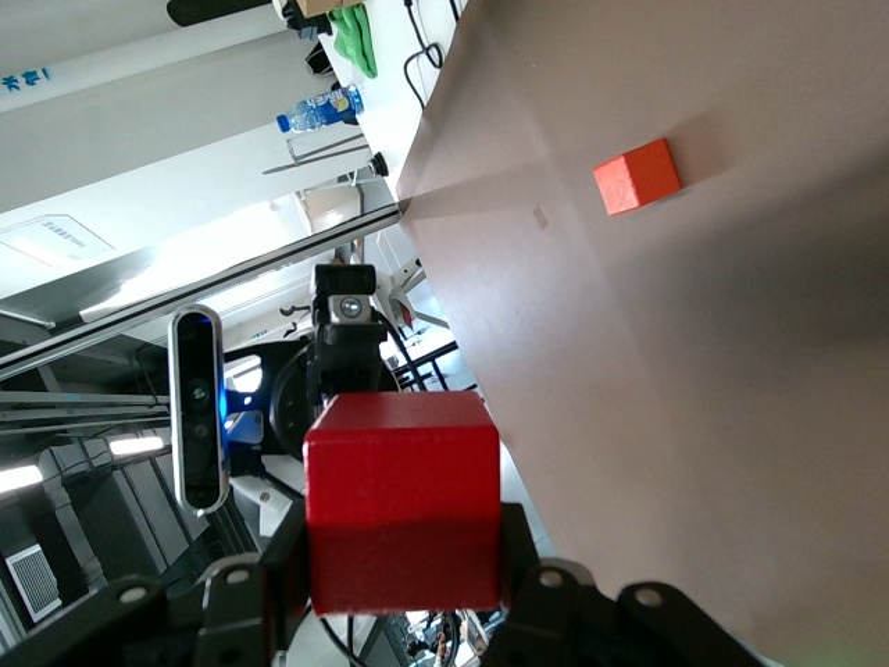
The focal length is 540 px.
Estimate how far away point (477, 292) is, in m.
1.12
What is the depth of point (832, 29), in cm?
32.5
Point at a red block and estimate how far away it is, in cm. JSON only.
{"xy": [403, 466], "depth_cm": 13.8}
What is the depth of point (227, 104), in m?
2.42
